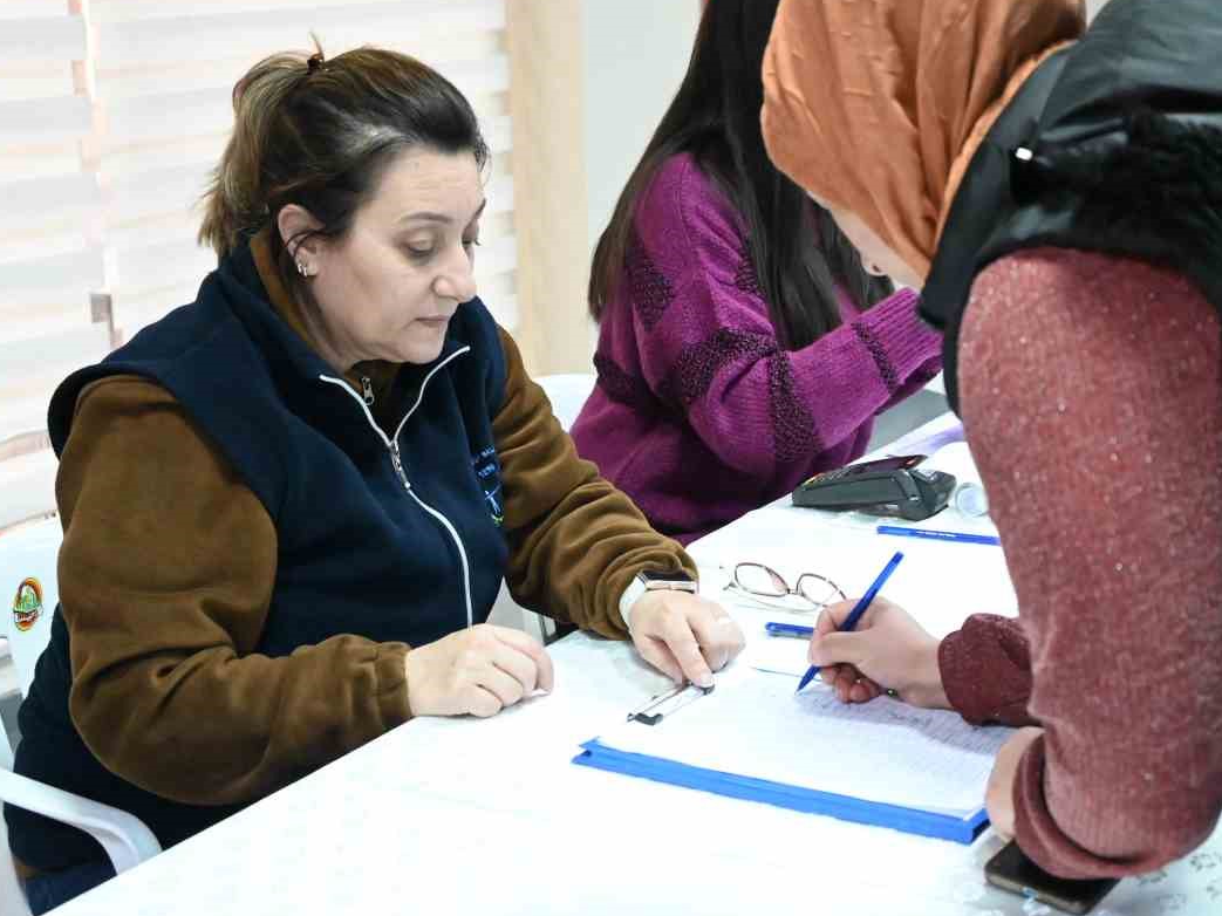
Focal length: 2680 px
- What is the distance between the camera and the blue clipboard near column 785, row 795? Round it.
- 190cm.
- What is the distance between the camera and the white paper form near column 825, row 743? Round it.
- 198cm.
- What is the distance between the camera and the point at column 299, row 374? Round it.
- 217cm.
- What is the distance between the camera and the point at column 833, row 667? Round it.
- 206cm.
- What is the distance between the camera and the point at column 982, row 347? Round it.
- 154cm.
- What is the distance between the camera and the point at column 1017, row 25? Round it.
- 170cm.
